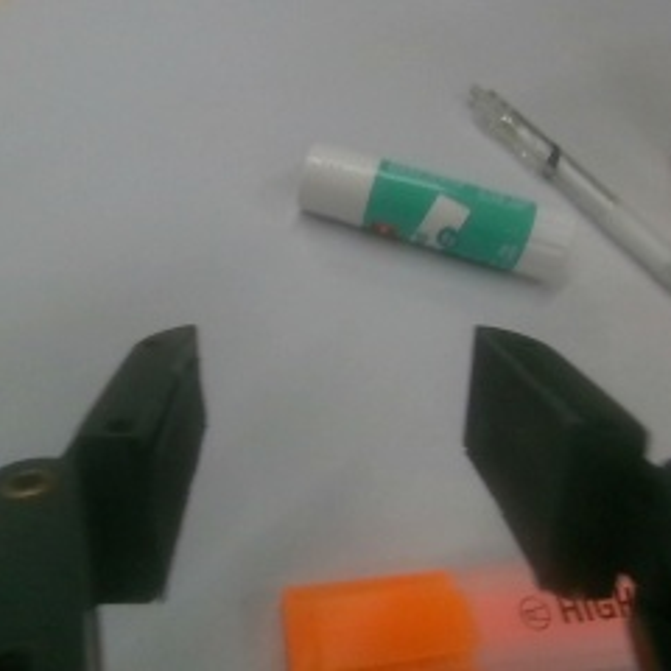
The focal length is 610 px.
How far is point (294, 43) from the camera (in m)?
0.318
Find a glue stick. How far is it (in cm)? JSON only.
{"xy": [406, 202], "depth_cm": 21.4}
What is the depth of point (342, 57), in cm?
31.3
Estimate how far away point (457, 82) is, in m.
0.306
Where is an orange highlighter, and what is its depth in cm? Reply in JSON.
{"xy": [440, 622], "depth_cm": 13.6}
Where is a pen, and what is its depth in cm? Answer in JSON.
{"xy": [504, 124], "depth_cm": 27.3}
